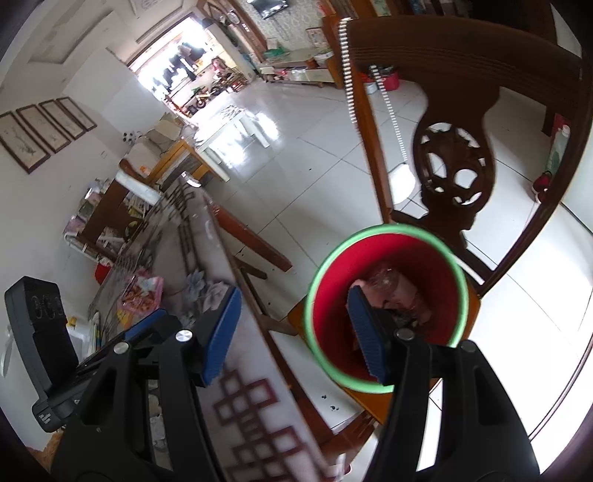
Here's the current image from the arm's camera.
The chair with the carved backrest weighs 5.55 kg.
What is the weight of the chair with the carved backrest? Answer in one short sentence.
The chair weighs 5.55 kg.
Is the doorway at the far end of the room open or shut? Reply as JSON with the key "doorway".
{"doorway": "open"}
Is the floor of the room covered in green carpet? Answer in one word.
No
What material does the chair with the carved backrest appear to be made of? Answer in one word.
Wood
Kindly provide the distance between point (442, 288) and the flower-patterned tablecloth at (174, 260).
My estimate is 0.54 m.
